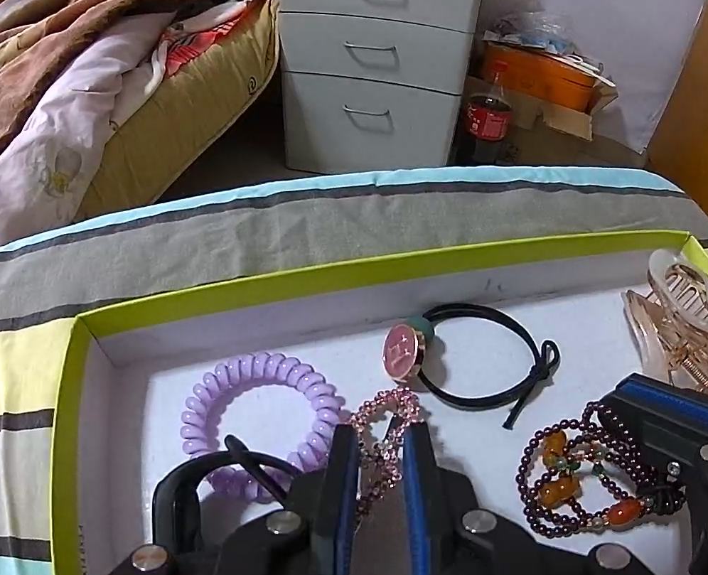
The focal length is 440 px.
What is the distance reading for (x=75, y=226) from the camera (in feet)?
0.68

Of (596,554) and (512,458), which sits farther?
(512,458)

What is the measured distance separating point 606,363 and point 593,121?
1.31 metres

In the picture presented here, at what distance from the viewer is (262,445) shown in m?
0.14

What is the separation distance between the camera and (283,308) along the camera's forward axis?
15.3 cm

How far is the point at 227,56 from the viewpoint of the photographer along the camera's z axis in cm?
71.3

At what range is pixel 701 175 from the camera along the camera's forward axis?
30.71 inches

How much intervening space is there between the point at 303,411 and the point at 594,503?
107 millimetres

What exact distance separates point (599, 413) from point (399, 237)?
4.67 inches

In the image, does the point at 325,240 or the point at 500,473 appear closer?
the point at 500,473

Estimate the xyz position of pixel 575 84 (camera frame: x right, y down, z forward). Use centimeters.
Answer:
(54.1, -52.3, 91.0)

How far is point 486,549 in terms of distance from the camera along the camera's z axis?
0.213ft

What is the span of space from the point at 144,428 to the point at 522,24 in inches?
49.08

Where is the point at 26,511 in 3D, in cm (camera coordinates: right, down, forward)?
(-12.4, 7.9, 11.2)

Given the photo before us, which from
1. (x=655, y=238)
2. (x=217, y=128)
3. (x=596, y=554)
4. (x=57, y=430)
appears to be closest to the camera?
(x=596, y=554)

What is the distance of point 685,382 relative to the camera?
0.444 ft

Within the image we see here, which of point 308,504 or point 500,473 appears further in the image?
point 500,473

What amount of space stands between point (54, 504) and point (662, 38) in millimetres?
1478

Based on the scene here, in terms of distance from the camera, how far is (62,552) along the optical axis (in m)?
0.08

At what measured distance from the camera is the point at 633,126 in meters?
1.12

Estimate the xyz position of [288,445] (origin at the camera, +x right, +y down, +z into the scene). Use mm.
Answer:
(-22, 52, 137)

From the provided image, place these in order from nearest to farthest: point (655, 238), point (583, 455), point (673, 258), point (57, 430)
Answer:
1. point (57, 430)
2. point (583, 455)
3. point (673, 258)
4. point (655, 238)

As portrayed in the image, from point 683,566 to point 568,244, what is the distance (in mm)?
141
